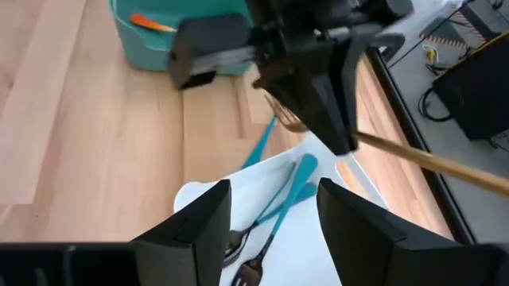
Whether the long handle located at [310, 189] is to the gripper's right. Write 1 for yes and 0 for no.
1

In this picture, how far from the camera is the thin orange-ended utensil located at [138, 19] (millimetres)?
373mm

How far past the fingertips, in the pointing direction, is the long handle located at [310, 189] (millimetres)?
193mm

wrist cam: the long handle located at [310, 189] above or below the jaws' center line, how far
Measure in millimetres.
down 114mm

